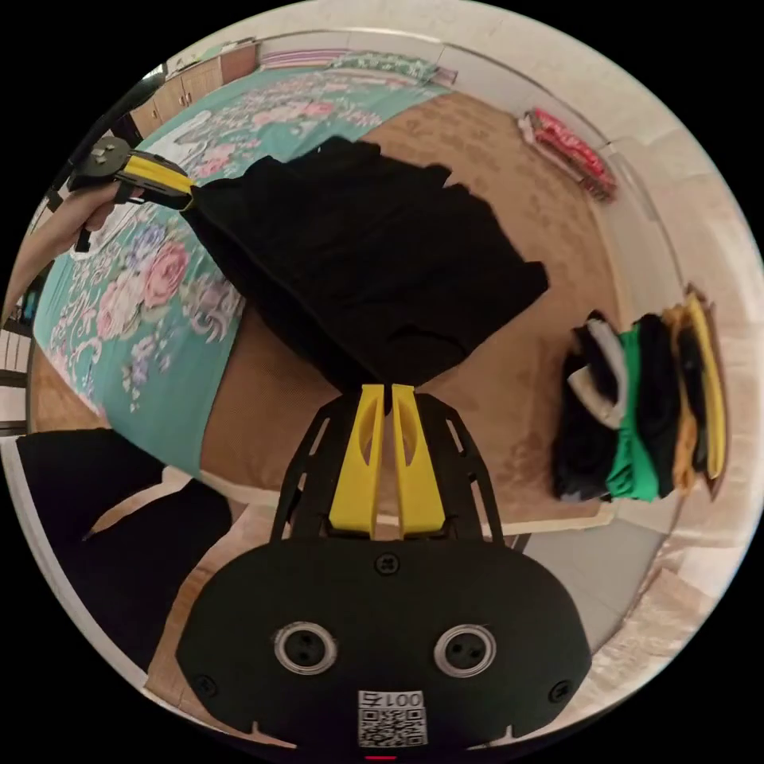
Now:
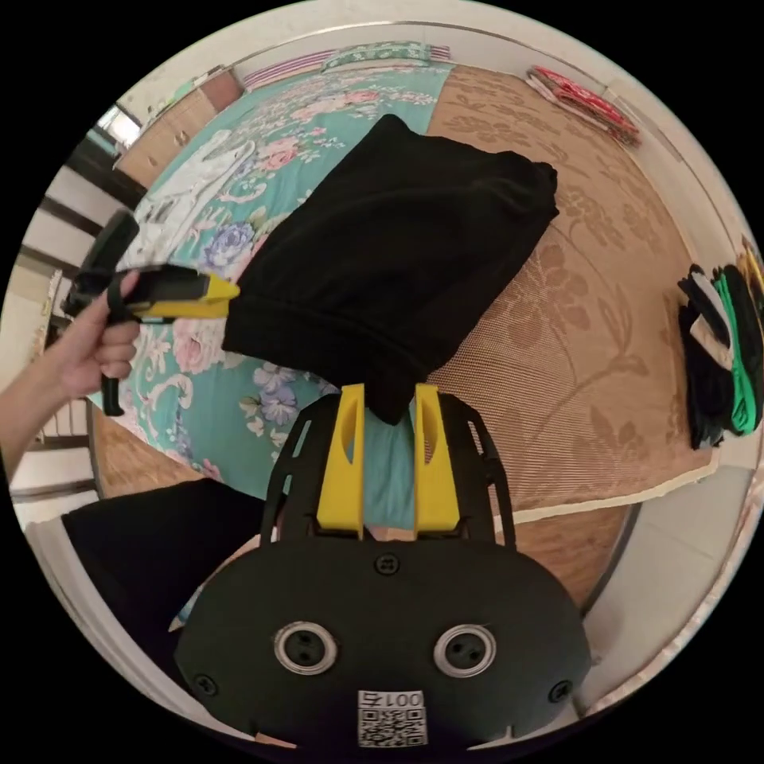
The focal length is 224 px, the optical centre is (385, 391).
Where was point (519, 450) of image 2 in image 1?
[272, 442]
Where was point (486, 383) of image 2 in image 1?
[256, 384]
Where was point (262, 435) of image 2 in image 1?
[128, 392]
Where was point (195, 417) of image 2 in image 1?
[99, 371]
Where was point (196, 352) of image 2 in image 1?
[108, 324]
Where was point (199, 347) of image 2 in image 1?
[111, 320]
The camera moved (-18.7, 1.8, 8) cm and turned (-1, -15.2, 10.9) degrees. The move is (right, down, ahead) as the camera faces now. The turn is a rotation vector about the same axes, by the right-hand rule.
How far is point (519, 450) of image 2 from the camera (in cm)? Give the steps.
Same point in image 1: (272, 442)
Lens distortion: too large to triangulate
Depth by eye ~ 19.7 cm
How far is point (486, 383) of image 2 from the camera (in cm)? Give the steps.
Same point in image 1: (256, 384)
Lens distortion: too large to triangulate
Depth by eye ~ 20.8 cm
